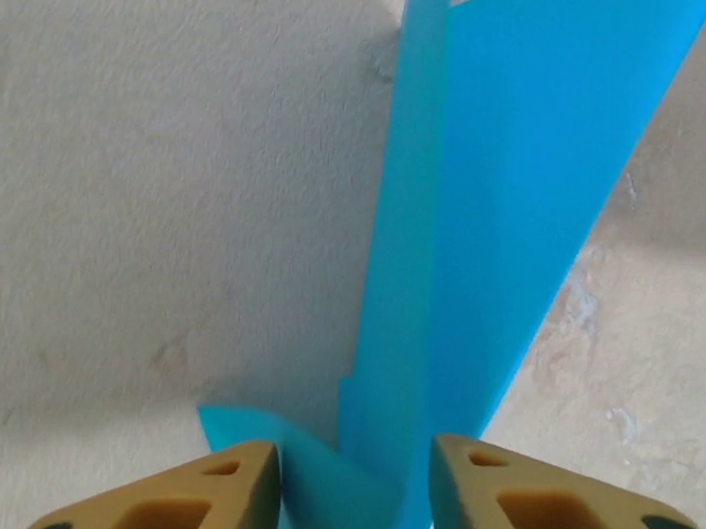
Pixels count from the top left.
(1) distance camera the surface at <668, 211>
A rough figure will do.
Solution: About 7 inches
(2) distance camera the surface at <156, 183>
A rough figure will do.
Solution: About 5 inches
(3) distance camera the surface at <676, 283>
A rough figure will do.
Solution: About 7 inches
(4) distance camera the surface at <232, 371>
A rough figure will do.
Solution: About 5 inches
(5) distance camera the surface at <209, 198>
A rough figure will do.
Solution: About 5 inches
(6) distance camera the surface at <679, 413>
A rough figure will do.
Solution: About 7 inches
